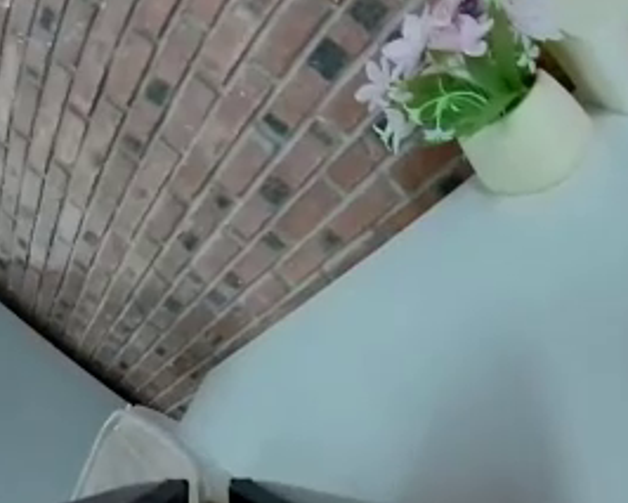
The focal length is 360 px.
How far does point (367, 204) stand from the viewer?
20.24 inches

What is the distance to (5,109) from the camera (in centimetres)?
49.2

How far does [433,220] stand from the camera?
45.0 cm

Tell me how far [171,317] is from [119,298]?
13.4cm

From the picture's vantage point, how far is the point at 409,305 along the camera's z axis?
373 mm

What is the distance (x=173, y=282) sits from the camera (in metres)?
0.648

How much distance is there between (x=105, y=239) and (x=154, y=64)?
0.354 m

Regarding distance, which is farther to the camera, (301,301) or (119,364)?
(119,364)

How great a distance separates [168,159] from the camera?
0.519 meters

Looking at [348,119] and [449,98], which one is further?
[348,119]

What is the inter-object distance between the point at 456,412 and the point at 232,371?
482 millimetres

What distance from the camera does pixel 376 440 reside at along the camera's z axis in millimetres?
271

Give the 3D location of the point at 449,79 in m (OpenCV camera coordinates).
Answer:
(0.122, -0.149, 0.311)

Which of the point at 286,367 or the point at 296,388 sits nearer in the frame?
the point at 296,388

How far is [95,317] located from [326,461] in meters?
0.722

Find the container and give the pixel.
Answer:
(142, 461)

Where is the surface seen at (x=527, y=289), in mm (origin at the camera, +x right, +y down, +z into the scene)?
(163, 24, 268)

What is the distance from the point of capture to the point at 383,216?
0.519 metres
